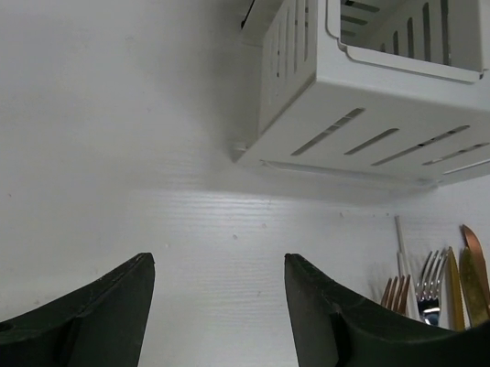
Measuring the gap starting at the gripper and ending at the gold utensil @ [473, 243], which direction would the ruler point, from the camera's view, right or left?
Right
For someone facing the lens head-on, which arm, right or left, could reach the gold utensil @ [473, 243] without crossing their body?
Left
